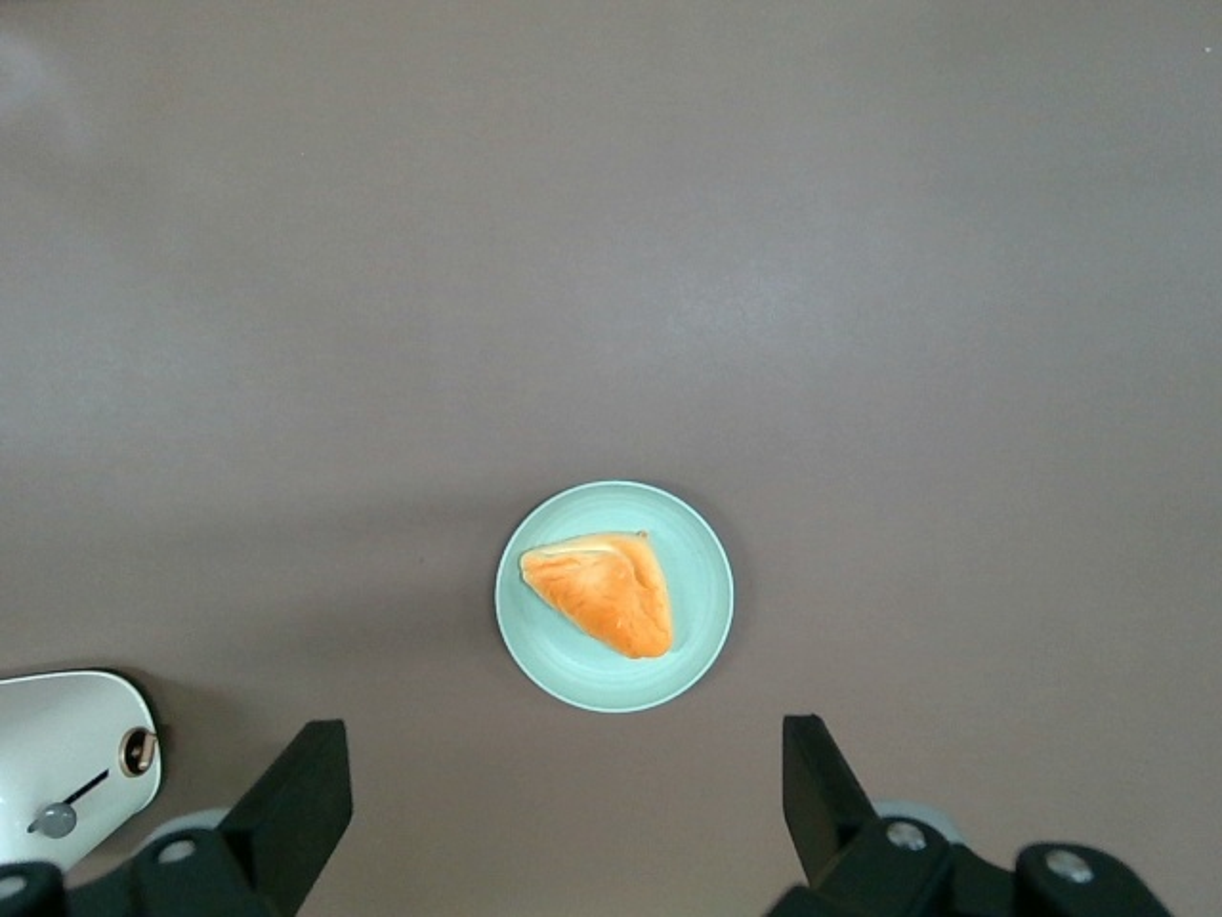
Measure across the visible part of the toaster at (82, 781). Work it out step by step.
Physical span ≈ 14.9 cm
Edges: (82, 671), (82, 860)
Span in pixels = 860 − 671 = 189 px
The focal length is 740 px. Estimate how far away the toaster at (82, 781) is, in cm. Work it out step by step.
Depth = focal length × physical span / span in pixels = 740 × 14.9 / 189 = 58.3 cm
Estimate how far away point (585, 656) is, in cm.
63.5
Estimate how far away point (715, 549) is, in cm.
61.8
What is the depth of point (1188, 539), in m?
0.635
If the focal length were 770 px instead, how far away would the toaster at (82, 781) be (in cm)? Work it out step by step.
Depth = focal length × physical span / span in pixels = 770 × 14.9 / 189 = 60.7 cm
